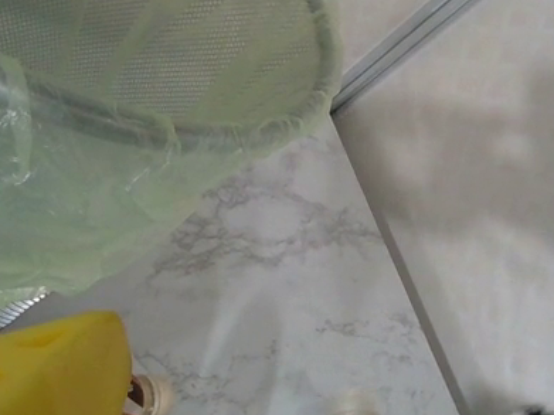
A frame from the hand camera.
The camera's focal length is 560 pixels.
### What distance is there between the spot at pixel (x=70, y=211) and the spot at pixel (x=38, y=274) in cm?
approx. 4.9 cm

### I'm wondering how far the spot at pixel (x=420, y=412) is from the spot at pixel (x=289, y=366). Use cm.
approx. 19.8 cm

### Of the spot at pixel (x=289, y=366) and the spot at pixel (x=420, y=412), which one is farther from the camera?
the spot at pixel (x=420, y=412)

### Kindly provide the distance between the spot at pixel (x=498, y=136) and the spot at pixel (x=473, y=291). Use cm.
approx. 21.4 cm

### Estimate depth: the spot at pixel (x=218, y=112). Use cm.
approx. 31.6 cm

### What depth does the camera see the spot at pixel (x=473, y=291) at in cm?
approx. 74.4 cm

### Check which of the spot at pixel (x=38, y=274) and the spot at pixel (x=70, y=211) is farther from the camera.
the spot at pixel (x=38, y=274)

